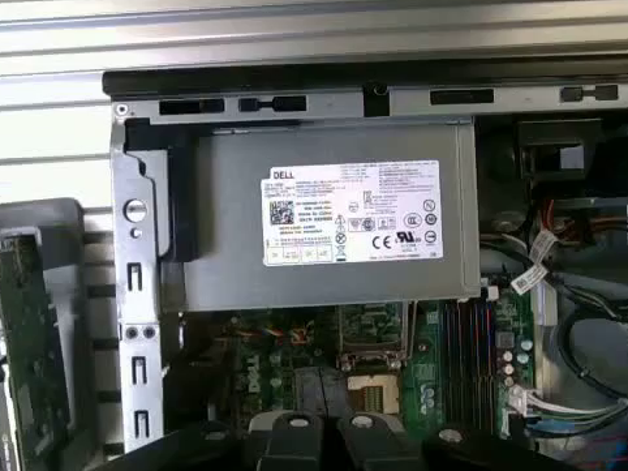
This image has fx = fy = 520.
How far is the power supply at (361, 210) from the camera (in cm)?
22.6
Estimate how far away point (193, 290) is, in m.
0.221
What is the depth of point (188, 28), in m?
0.373
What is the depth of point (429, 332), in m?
0.369
